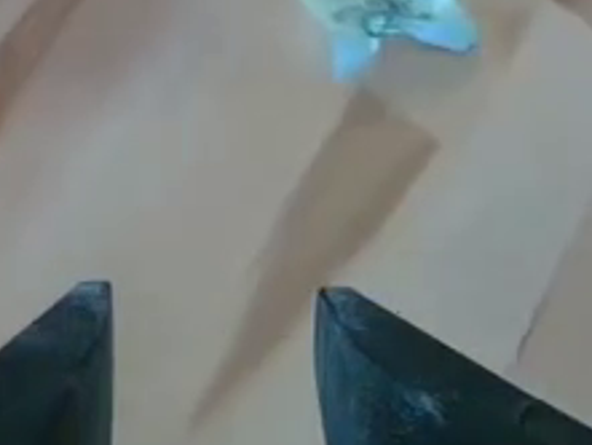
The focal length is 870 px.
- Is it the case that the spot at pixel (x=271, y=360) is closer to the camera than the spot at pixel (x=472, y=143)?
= Yes
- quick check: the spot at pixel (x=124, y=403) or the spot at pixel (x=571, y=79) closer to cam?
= spot at pixel (x=124, y=403)
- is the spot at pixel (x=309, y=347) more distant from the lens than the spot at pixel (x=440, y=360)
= Yes
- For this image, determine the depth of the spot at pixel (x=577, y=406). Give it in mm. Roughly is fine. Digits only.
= 278
